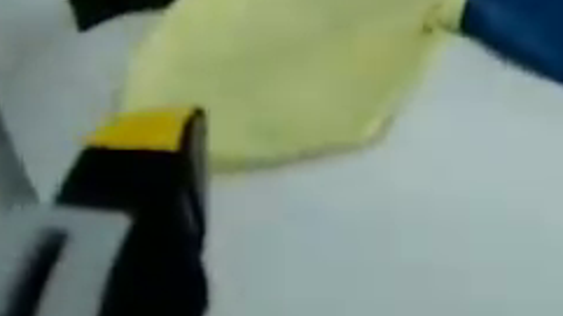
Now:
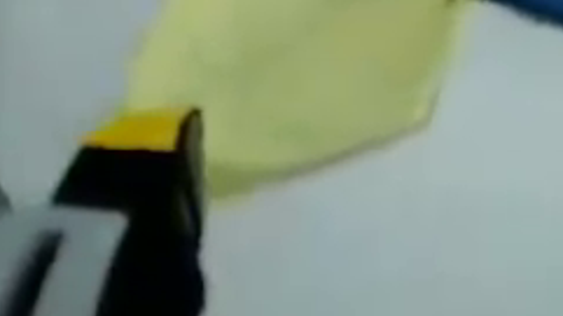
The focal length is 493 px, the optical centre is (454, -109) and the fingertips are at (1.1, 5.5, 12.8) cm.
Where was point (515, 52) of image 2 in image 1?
[475, 88]
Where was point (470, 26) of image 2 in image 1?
[442, 58]
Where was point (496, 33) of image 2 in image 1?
[467, 70]
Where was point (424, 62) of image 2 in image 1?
[389, 84]
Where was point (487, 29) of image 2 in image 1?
[458, 64]
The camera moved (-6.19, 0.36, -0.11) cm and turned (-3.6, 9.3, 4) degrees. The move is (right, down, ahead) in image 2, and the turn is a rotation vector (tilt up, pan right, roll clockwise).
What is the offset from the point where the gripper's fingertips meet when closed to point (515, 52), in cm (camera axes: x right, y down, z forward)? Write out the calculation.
Match in image 1: (475, 88)
Lens distortion: noticeable, but triangulation still works here
With the camera's turn undone = (475, 88) rotated by (3.6, -9.3, -4) degrees = (408, 54)
Shift in x = 408 - 515 = -107 px
Pixels from centre = 408 - 454 = -46 px
Depth = (focal length · move right - pixels from centre · move ahead) / shift = (493 · (-6.19) - (-46) · (-0.11)) / (-107) = (-3051.67 - 5.06) / (-107) = -3056.73 / (-107) = 28.6 cm
Right of the camera ≈ 3.6 cm
Down from the camera ≈ 9.8 cm
From the fingertips = (right, down, depth) - fingertips = (3.6, 9.8, 28.6) - (1.1, 5.5, 12.8) = (2.5, 4.3, 15.8) cm
Would the fingertips close on that exact spot? no
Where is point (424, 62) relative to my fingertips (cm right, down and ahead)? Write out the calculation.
Match in image 1: (389, 84)
Lens distortion: noticeable, but triangulation still works here
With the camera's turn undone = (389, 84) rotated by (3.6, -9.3, -4) degrees = (321, 62)
Shift in x = 321 - 424 = -103 px
Pixels from centre = 321 - 454 = -133 px
Depth = (focal length · move right - pixels from centre · move ahead) / shift = (493 · (-6.19) - (-133) · (-0.11)) / (-103) = (-3051.67 - 14.63) / (-103) = -3066.3 / (-103) = 29.8 cm
Right of the camera ≈ -2.0 cm
Down from the camera ≈ 10.7 cm
From the fingertips = (right, down, depth) - fingertips = (-2.0, 10.7, 29.8) - (1.1, 5.5, 12.8) = (-3.1, 5.2, 17.0) cm
Would the fingertips close on that exact spot? no
